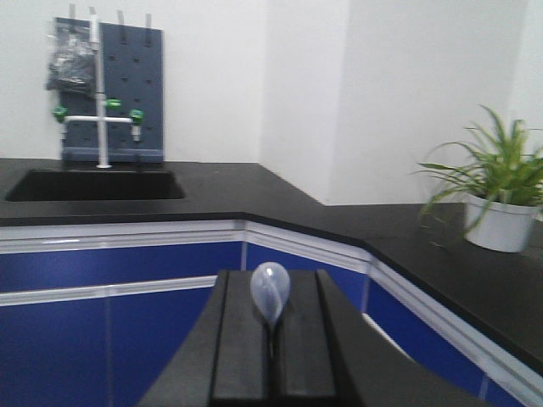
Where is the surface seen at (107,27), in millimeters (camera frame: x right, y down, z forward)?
(-633, -637, 1625)

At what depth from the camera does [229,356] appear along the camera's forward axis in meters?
0.081

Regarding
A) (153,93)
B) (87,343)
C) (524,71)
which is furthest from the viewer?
(153,93)

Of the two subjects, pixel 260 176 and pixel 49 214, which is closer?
pixel 49 214

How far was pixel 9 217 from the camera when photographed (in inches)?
40.71

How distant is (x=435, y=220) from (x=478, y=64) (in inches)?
23.28

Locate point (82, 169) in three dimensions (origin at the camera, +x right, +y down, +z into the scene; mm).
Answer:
(-704, -85, 1571)

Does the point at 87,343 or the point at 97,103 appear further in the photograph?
the point at 97,103

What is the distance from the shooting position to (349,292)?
45.26 inches

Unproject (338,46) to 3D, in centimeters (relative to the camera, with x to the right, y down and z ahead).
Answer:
(20.6, -44.4, 127.4)

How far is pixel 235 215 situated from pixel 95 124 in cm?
82.9

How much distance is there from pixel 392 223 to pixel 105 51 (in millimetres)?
1258

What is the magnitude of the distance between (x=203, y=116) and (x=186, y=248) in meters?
0.815

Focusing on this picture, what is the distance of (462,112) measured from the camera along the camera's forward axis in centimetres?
147.1

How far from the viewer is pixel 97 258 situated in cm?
113.8

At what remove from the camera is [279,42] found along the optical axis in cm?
171.6

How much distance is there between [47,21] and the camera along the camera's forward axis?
1.573m

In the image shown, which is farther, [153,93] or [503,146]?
[153,93]

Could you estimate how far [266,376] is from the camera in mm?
78

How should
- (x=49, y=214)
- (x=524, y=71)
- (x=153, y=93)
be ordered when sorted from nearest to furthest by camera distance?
1. (x=49, y=214)
2. (x=524, y=71)
3. (x=153, y=93)

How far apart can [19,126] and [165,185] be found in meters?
0.604

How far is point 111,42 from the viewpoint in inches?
64.59

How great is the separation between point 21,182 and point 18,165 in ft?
0.774
